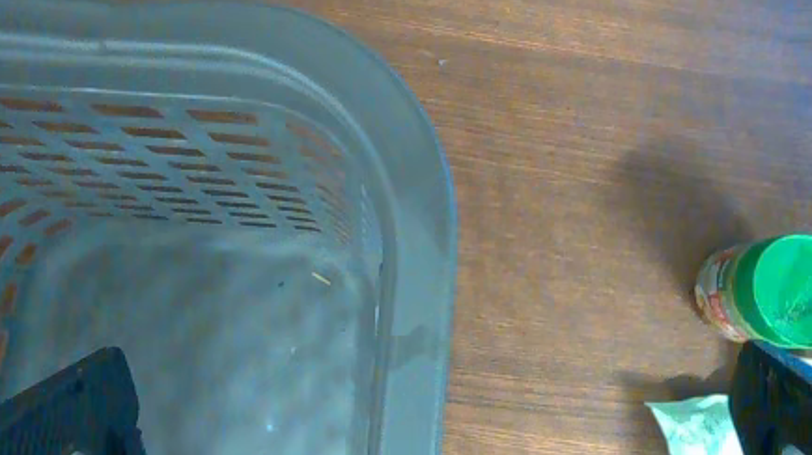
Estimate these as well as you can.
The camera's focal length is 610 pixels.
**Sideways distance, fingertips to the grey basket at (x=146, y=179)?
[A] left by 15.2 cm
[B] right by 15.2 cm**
A

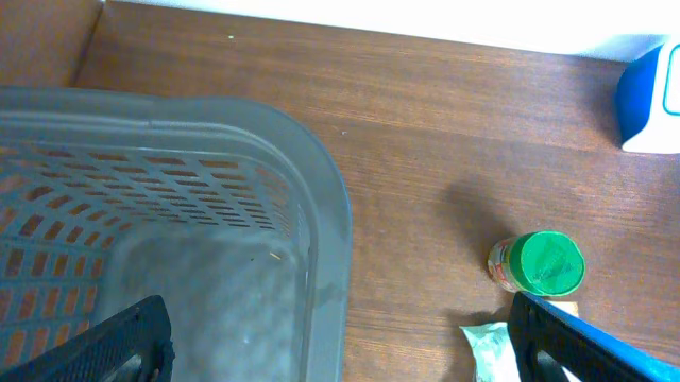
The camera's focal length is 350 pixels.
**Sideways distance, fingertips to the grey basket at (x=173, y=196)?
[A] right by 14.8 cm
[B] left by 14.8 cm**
B

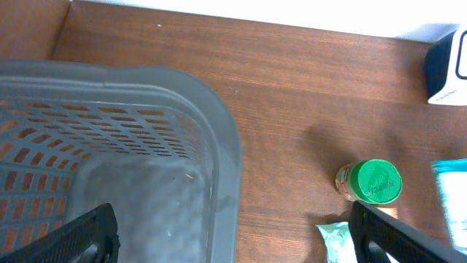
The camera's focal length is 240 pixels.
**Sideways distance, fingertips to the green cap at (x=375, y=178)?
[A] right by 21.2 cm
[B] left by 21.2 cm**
A

